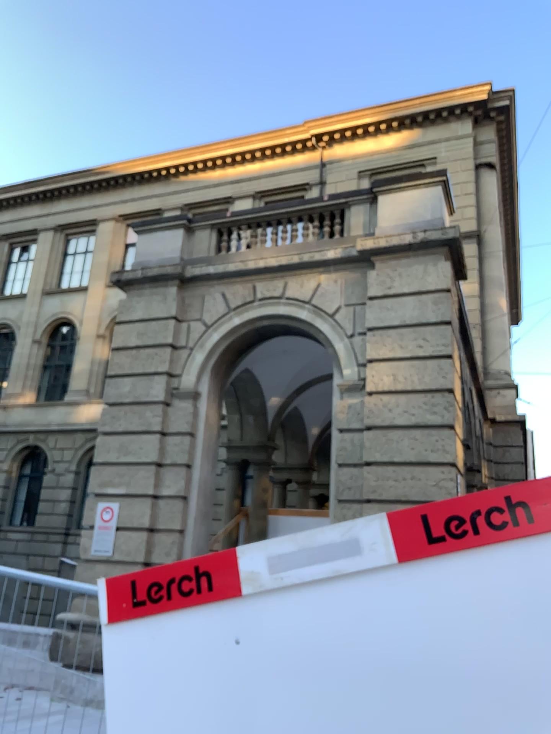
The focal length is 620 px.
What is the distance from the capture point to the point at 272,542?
6.47 ft

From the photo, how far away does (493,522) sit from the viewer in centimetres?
176

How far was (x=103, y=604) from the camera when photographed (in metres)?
2.07

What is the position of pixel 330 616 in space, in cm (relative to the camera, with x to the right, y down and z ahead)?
(17, 77, 185)

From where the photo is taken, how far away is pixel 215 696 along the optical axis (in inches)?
74.0

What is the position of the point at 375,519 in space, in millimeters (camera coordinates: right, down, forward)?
(310, 487, 1882)

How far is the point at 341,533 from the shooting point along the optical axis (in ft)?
6.20

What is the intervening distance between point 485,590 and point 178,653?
97 centimetres

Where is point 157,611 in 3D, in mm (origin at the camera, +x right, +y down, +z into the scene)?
(-377, 815, 1999)

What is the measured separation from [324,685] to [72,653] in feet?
3.74

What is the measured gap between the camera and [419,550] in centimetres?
181

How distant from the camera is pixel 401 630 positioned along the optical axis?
5.80ft

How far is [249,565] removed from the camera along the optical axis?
77.2 inches

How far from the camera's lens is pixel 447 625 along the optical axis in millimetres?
1729
